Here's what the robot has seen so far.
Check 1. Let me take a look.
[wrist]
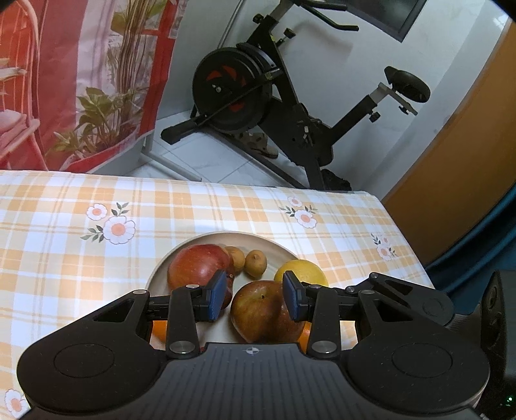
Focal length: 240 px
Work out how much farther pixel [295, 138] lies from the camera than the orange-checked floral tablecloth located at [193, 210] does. ~31.5 inches
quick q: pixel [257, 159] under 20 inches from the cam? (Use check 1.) Nope
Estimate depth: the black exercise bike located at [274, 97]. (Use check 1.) ~42.0 inches
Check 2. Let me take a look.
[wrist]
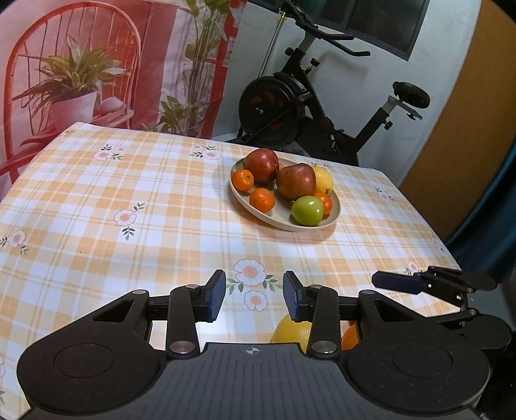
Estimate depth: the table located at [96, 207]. ~11.3 inches
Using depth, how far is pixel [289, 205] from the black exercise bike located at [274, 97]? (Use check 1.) ~35.0 inches
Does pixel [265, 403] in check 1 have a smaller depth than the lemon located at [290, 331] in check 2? Yep
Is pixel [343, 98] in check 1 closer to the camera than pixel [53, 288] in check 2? Nope
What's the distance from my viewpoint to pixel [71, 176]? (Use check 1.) ~10.5 inches
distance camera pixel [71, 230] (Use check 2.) ~9.7 inches
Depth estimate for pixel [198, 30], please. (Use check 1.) ~38.3 inches
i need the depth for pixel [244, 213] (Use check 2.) ~14.2 inches
